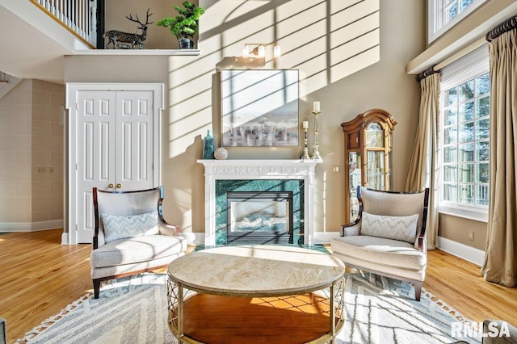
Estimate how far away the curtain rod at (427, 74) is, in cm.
459.4
